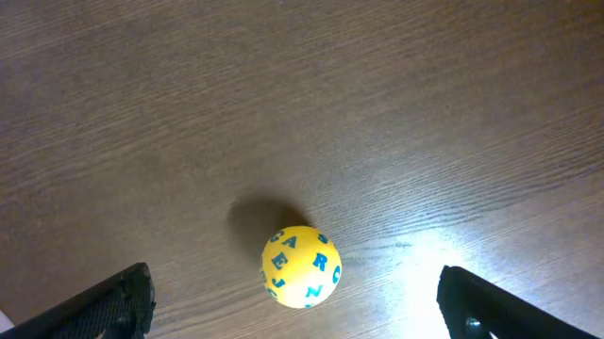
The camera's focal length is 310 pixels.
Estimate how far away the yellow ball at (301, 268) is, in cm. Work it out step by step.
Actual span ≈ 6.1 cm
Edges: (301, 226), (301, 307)
Span in the image = 307 - 226 = 81 px
Distance from the camera = focal length · actual span / span in the image = 310 · 6.1 / 81 = 23.3 cm
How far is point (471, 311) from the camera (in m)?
0.079
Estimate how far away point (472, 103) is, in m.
0.284
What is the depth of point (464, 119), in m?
0.286
